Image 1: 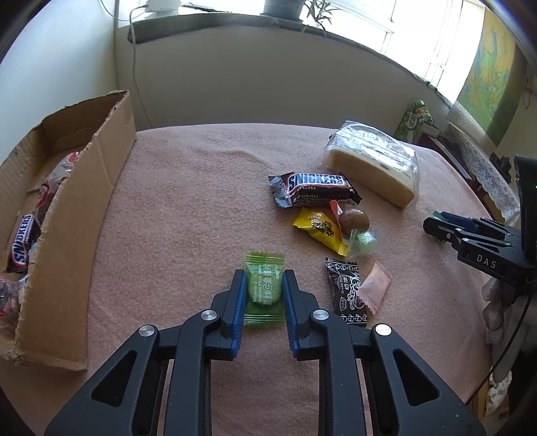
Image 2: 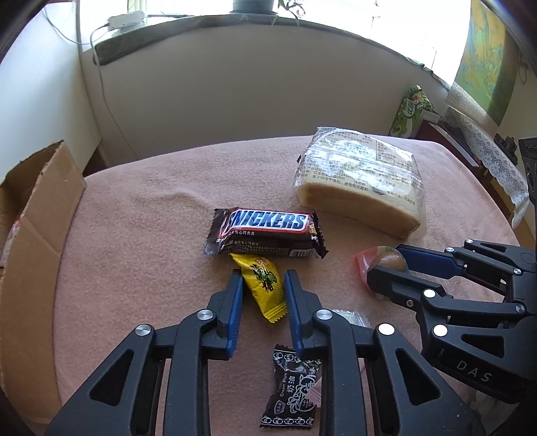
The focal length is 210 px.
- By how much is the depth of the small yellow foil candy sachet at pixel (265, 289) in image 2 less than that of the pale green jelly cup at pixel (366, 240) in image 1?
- 1.3 inches
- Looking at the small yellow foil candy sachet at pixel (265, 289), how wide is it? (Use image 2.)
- 0.7 inches
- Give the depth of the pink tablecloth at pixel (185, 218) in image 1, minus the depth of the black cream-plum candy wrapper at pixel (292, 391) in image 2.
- 2.6 inches
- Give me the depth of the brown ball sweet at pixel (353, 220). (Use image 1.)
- 5.9 inches
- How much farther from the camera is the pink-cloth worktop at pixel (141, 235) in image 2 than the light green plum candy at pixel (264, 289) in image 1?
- 1.0 inches
